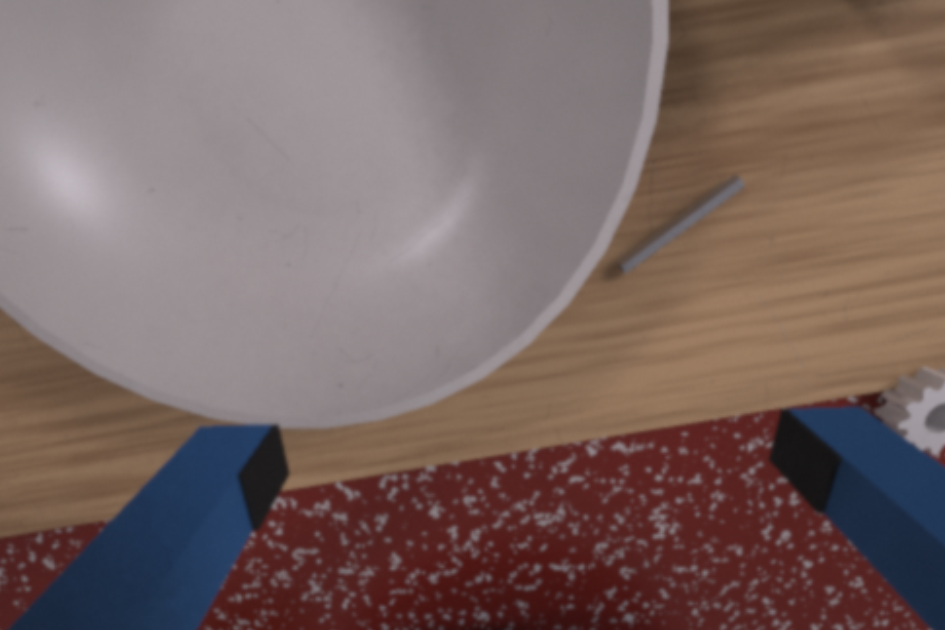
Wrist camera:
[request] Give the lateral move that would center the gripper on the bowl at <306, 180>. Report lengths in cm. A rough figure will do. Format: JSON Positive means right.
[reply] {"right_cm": -6}
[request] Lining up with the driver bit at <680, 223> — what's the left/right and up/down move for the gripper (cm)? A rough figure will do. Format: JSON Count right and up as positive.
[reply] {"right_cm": 5, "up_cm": 3}
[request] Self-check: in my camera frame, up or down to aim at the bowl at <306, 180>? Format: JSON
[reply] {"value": "up"}
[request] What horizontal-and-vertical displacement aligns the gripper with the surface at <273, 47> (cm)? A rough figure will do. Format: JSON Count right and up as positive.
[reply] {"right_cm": -6, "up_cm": 7}
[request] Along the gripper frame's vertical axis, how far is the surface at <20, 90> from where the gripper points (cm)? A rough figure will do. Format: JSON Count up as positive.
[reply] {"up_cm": 6}
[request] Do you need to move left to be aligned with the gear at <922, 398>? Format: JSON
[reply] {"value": false}
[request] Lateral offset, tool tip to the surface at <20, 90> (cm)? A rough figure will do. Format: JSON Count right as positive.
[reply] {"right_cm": -11}
